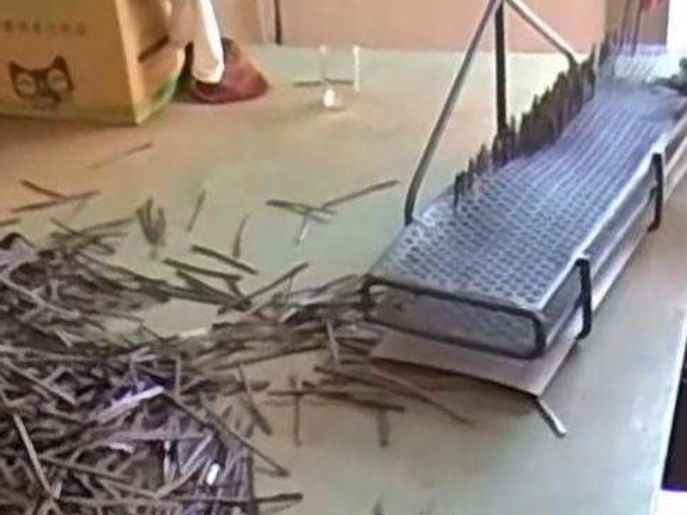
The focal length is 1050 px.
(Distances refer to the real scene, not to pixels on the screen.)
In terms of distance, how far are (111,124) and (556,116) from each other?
685mm

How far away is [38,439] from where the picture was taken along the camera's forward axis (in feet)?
2.13

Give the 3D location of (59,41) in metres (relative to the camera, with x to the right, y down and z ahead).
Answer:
(-0.389, -0.297, 1.425)

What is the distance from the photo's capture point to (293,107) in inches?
59.42

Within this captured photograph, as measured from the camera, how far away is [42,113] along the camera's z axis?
1495 mm

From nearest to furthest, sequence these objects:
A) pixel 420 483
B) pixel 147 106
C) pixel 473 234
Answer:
pixel 420 483
pixel 473 234
pixel 147 106

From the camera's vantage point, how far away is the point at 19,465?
62.6 cm

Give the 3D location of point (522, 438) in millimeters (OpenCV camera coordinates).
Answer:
(130, 131, 775)

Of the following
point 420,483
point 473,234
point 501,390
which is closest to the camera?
point 420,483

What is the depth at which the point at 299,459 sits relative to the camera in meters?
0.77

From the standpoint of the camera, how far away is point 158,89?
1550 millimetres

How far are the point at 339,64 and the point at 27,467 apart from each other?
0.99m

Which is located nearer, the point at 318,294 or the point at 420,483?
the point at 420,483

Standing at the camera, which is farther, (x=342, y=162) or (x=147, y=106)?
(x=147, y=106)

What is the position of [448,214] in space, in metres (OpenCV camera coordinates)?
(0.091, -0.037, 0.926)

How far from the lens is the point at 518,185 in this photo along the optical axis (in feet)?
3.20

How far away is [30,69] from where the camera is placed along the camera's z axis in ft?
4.82

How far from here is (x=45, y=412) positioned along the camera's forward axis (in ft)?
2.24

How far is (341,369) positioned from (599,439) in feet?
0.70

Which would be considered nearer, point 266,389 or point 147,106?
point 266,389

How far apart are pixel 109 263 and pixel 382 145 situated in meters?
0.37

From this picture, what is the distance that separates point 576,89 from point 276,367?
0.47 meters

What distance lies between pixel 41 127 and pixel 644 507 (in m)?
1.08
